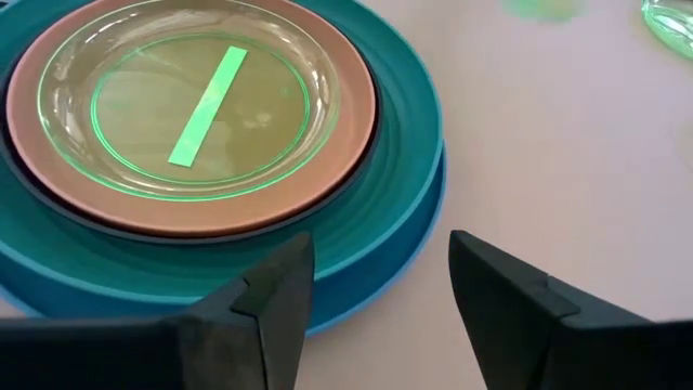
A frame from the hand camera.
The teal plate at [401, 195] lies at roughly 19.1 cm from the camera.
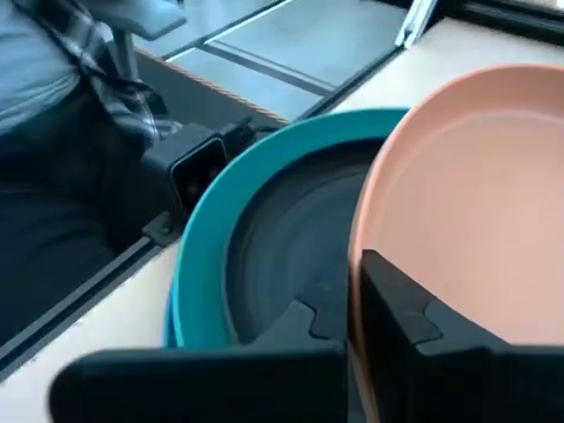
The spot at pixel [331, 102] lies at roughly 37.8 cm from the camera.
